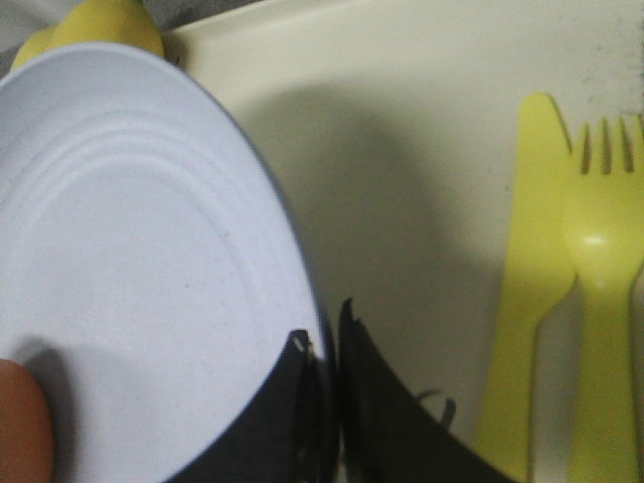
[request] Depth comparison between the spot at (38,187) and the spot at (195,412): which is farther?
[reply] The spot at (38,187).
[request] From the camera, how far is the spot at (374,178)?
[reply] 21.3 centimeters.
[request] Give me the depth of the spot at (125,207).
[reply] 17.8 centimeters.
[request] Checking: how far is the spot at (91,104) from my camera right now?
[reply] 17.3 centimeters.
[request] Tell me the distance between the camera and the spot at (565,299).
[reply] 16.1 centimeters.
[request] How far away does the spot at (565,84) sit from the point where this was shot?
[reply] 18.1 centimeters.
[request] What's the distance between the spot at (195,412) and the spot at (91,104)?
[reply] 10.9 centimeters.
